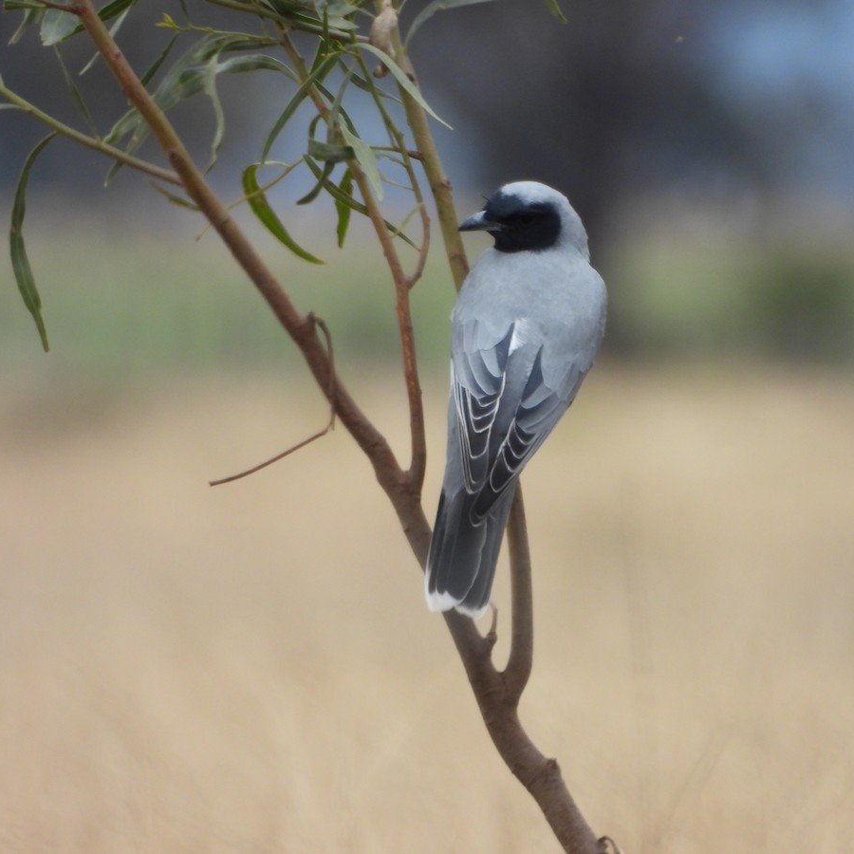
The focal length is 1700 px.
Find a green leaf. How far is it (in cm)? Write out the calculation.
Location: (20, 245)
Opposite edges: (31, 149), (45, 349)
Span in pixels = √((45 - 31)² + (349 - 149)²) = 200 px
Actual span ≈ 13.4 cm
Distance = focal length × actual span / span in pixels = 1700 × 13.4 / 200 = 113.9 cm
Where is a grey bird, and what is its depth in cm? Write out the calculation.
Location: (510, 376)
Opposite edges: (455, 608), (551, 192)
Span in pixels = √((551 - 455)² + (608 - 192)²) = 427 px
Actual span ≈ 30.2 cm
Distance = focal length × actual span / span in pixels = 1700 × 30.2 / 427 = 120.2 cm
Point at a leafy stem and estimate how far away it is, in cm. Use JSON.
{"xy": [70, 131], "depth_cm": 102.6}
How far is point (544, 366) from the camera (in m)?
1.213
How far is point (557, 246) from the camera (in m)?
1.285
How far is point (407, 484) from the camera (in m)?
1.094
